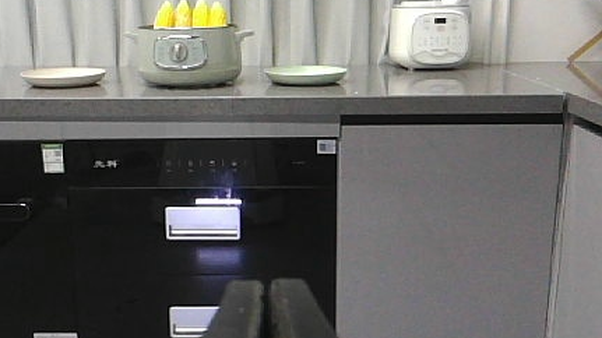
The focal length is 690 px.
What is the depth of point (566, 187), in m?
1.446
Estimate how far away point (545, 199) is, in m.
1.484
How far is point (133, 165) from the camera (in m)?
1.496
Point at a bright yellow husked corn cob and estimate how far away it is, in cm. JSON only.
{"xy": [164, 18], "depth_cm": 166.2}
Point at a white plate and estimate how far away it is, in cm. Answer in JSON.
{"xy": [67, 76], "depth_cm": 159.4}
